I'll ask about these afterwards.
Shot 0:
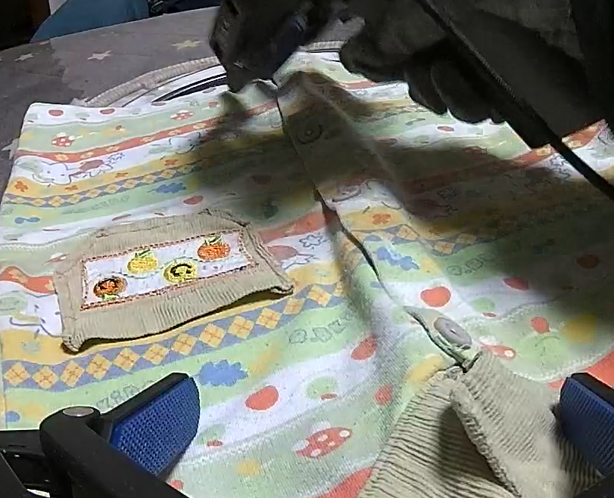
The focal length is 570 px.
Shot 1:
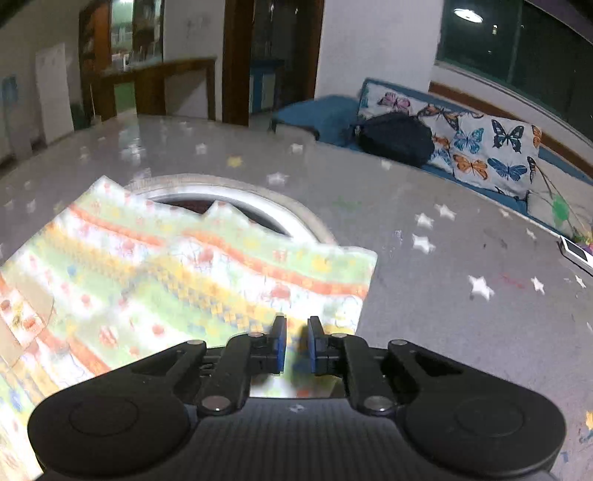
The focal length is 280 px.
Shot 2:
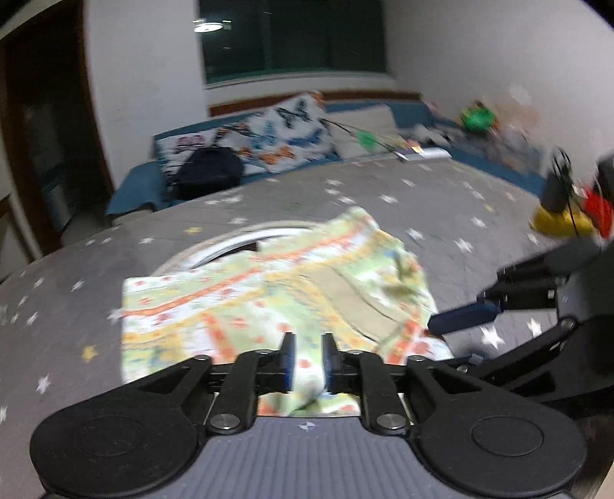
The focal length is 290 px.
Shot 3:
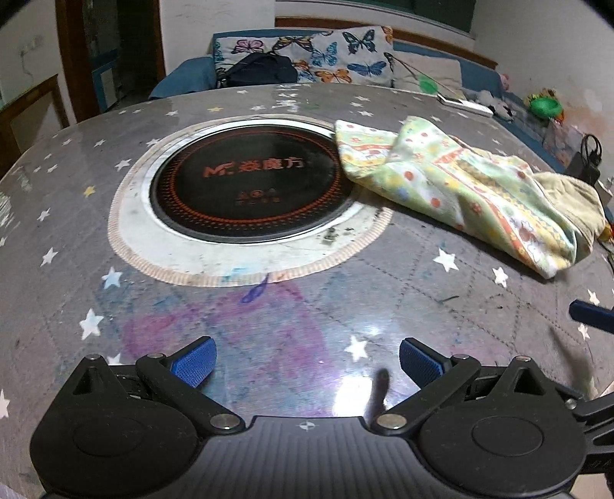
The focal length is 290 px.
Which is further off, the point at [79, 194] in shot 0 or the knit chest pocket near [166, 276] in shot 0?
point at [79, 194] in shot 0
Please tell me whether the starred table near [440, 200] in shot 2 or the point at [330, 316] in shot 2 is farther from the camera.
starred table near [440, 200] in shot 2
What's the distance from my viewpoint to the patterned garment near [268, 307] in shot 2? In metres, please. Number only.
0.230
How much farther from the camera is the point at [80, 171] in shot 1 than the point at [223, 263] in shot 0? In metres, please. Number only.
0.184
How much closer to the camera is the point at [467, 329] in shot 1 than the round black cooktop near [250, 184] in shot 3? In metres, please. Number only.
0.090
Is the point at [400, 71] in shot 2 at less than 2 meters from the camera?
No
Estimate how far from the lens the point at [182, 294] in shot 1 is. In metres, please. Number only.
0.188
